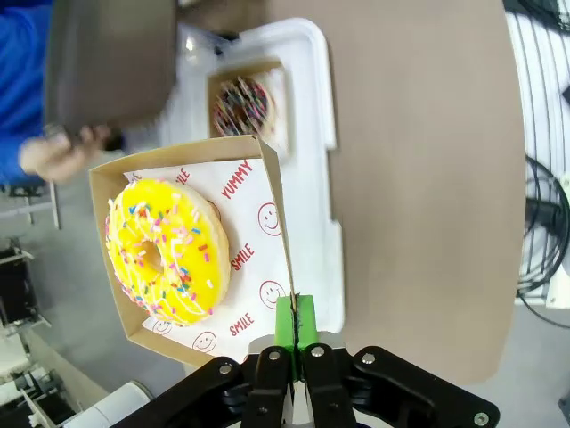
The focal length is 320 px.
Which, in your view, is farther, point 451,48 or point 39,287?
point 39,287

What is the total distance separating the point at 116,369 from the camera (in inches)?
103.07

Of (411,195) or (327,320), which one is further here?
(327,320)

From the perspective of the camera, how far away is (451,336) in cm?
40.8

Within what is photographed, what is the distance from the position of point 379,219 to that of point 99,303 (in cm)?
281.5

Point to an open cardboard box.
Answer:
(267, 192)

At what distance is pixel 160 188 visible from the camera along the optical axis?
17.1cm

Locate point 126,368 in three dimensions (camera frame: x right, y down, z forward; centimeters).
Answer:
(-146.5, 138.8, 251.3)

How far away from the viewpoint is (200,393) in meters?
0.084

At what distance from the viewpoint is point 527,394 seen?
0.882 meters

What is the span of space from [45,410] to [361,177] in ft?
17.057

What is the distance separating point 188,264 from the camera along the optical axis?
0.168 meters

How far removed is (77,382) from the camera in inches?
131.17

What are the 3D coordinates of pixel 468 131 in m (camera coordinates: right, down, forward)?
(0.231, -0.109, 0.351)

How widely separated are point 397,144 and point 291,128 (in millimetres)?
148

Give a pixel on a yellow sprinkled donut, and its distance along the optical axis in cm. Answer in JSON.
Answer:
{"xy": [167, 251], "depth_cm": 16.8}

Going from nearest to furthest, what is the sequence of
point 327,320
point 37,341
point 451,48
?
point 451,48 → point 327,320 → point 37,341

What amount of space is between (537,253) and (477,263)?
17.3 cm

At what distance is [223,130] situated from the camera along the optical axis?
0.452 metres
